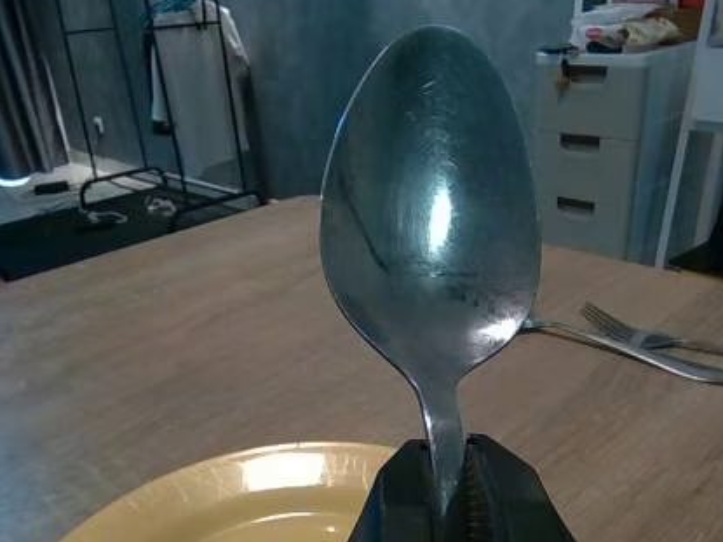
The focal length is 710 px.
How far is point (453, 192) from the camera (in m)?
0.124
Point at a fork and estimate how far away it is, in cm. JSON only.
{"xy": [615, 328], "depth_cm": 44.5}
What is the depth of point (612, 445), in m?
0.337
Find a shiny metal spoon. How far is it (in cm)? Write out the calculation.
Position in the image: (429, 241)
Endpoints: (328, 283), (539, 257)
Size in pixels = √((539 - 328)² + (283 - 257)²) = 213 px
Real size ≈ 3.8 cm
Depth = focal length × real size / size in pixels = 710 × 3.8 / 213 = 12.7 cm
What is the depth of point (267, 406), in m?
0.390
